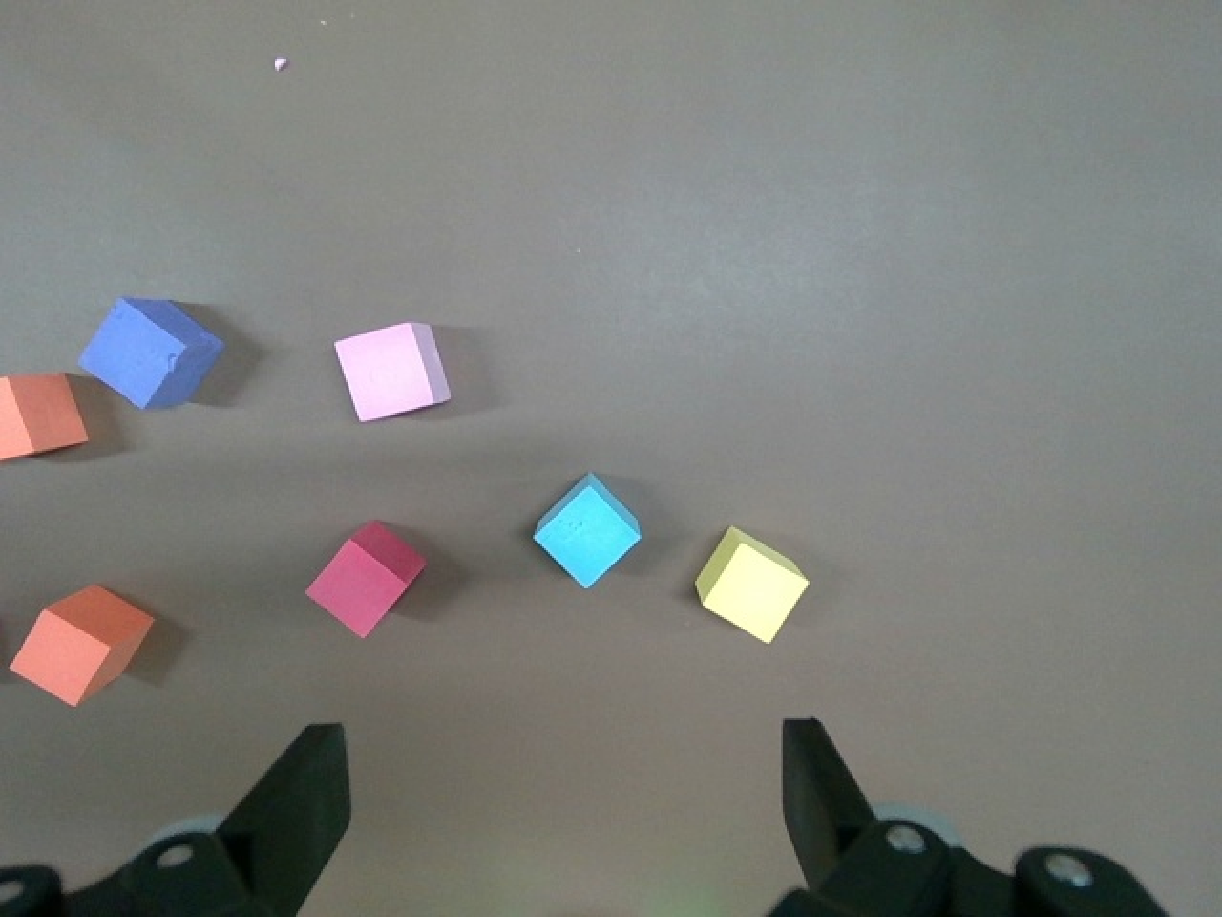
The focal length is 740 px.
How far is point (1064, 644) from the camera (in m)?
0.646
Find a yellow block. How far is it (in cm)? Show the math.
Pixel: (749, 583)
Endpoints: (709, 559), (790, 610)
Size in pixels = √((790 - 709)² + (610 - 559)²) = 96 px
True size ≈ 7.5 cm
Distance = focal length × true size / size in pixels = 740 × 7.5 / 96 = 57.8 cm
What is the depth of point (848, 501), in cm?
62.5
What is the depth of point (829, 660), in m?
0.648
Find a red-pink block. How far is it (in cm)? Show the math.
Pixel: (375, 564)
Endpoints: (335, 615), (398, 538)
Size in pixels = √((398 - 335)² + (615 - 538)²) = 99 px
True size ≈ 7.7 cm
Distance = focal length × true size / size in pixels = 740 × 7.7 / 99 = 57.6 cm
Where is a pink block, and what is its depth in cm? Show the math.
Pixel: (392, 363)
Endpoints: (381, 328), (404, 411)
Size in pixels = √((404 - 381)² + (411 - 328)²) = 86 px
True size ≈ 6.3 cm
Distance = focal length × true size / size in pixels = 740 × 6.3 / 86 = 54.2 cm
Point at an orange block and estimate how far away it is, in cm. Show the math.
Pixel: (83, 640)
Endpoints: (38, 617), (123, 668)
Size in pixels = √((123 - 38)² + (668 - 617)²) = 99 px
True size ≈ 7.7 cm
Distance = focal length × true size / size in pixels = 740 × 7.7 / 99 = 57.6 cm
